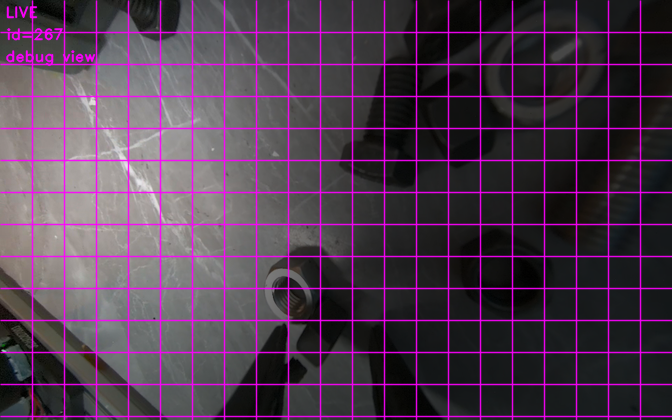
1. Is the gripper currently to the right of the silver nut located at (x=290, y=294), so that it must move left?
Yep
